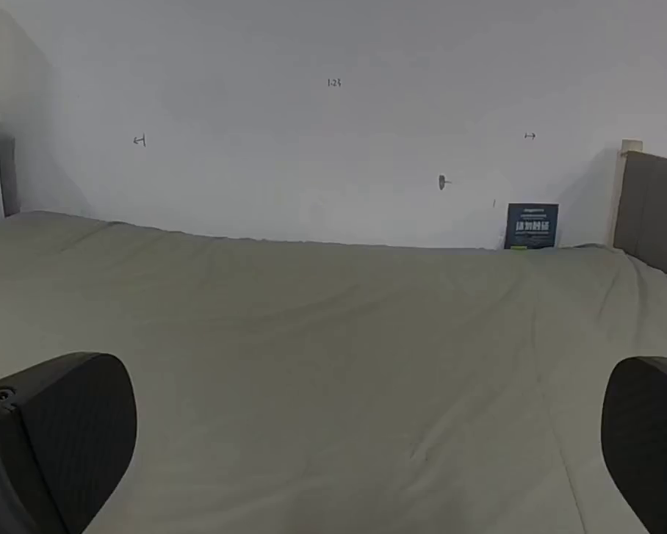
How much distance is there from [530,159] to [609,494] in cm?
104.0

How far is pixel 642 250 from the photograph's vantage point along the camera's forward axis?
38.33 inches

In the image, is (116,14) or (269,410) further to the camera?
(116,14)

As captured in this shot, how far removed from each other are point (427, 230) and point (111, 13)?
1.30 m

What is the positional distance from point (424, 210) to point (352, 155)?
284 millimetres

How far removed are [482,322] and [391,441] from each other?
0.36 metres

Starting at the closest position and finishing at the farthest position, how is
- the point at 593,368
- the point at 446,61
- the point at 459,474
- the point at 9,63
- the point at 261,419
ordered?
the point at 459,474 < the point at 261,419 < the point at 593,368 < the point at 446,61 < the point at 9,63

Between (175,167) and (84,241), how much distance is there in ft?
1.27

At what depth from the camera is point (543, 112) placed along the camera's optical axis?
1.11m

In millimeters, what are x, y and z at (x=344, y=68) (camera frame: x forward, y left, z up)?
(1124, -26, 577)

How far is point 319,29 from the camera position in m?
1.09

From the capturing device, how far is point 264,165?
4.120 ft

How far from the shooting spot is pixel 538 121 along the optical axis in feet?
3.69

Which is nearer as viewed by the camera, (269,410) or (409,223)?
(269,410)

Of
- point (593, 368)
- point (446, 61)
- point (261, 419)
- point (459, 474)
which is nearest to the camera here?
point (459, 474)

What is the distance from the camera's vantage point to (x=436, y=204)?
4.116 feet

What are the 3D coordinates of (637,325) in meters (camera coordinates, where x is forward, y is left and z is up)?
(0.694, -0.594, -0.152)

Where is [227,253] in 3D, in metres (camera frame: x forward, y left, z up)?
(1.096, 0.282, 0.028)

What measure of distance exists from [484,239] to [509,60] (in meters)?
0.57

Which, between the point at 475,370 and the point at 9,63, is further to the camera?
the point at 9,63

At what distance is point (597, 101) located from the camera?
1077 millimetres

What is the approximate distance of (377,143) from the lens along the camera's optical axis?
1.20 m

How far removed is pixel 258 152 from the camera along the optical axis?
1.24 meters
